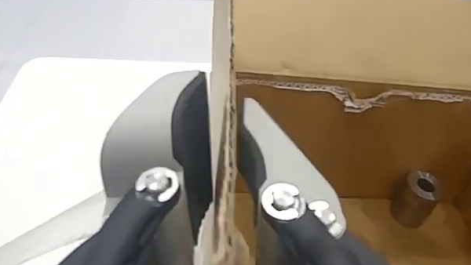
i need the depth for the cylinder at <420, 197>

Approx. 35.5 cm.

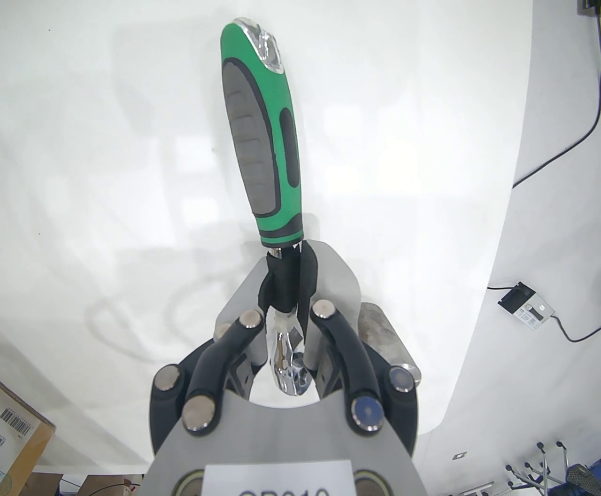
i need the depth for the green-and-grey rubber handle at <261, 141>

Approx. 8.7 cm.

